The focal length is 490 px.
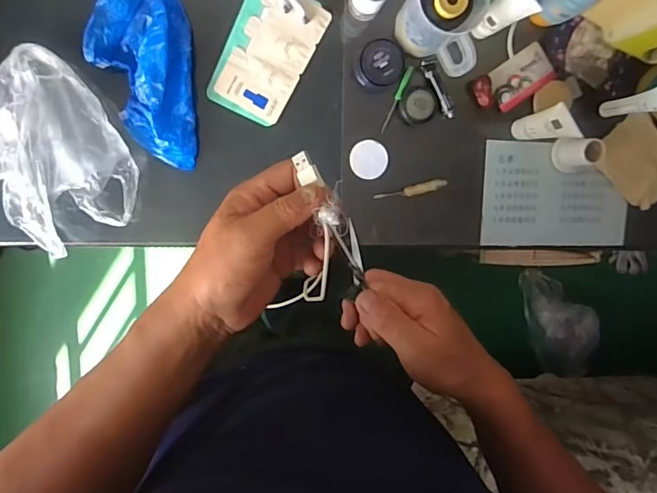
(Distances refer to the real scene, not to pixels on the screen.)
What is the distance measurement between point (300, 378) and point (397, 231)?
29.4cm

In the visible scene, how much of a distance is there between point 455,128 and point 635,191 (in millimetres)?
284

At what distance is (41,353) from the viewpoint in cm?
147.6

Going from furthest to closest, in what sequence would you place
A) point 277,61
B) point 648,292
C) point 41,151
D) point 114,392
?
1. point 648,292
2. point 277,61
3. point 41,151
4. point 114,392

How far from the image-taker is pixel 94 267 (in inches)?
57.73

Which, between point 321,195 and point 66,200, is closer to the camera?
point 321,195

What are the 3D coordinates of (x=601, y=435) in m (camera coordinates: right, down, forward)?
(0.598, 0.413, 1.067)

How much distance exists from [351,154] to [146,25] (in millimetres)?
285

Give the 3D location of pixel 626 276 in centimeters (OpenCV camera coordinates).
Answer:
(99.2, 10.1, 162.4)

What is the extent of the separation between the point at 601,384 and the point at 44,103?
151.5 centimetres

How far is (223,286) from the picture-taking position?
323mm

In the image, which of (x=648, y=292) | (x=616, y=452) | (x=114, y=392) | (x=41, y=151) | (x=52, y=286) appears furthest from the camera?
(x=648, y=292)

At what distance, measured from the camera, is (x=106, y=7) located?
0.54 meters

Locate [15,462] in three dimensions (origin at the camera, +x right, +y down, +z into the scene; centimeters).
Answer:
(-20.7, 14.3, 32.1)

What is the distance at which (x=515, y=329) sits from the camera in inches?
62.06

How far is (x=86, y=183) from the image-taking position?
58.5 centimetres

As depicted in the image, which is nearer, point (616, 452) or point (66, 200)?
point (66, 200)

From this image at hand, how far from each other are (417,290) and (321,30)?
382 millimetres

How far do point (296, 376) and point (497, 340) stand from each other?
1300 millimetres

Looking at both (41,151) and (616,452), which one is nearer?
(41,151)

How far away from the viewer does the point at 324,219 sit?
336mm

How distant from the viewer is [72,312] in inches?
58.15

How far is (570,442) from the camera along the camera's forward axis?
3.529 feet
